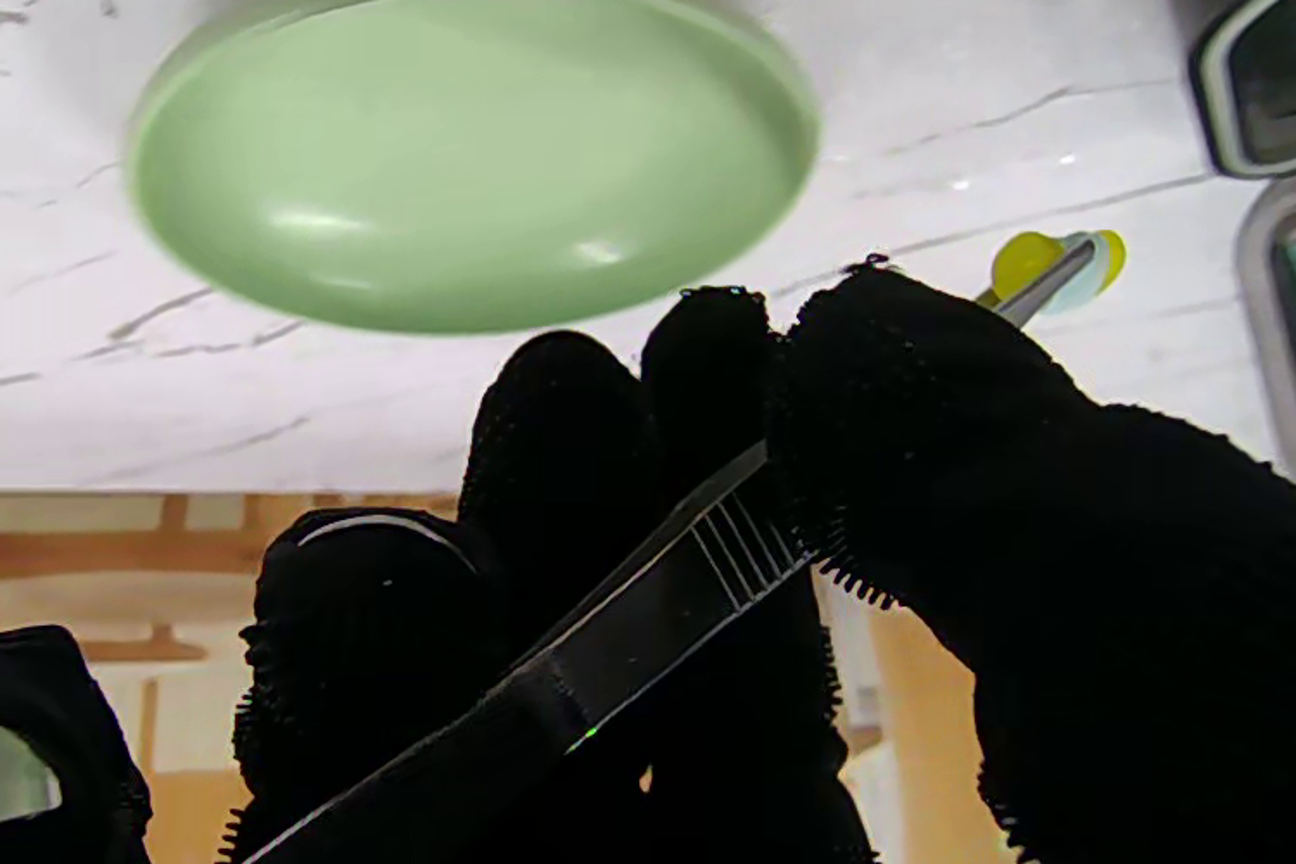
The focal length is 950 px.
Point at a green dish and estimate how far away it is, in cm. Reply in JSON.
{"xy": [470, 137], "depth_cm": 14.7}
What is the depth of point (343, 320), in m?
0.178
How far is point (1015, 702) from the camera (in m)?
0.067
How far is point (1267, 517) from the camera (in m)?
0.061
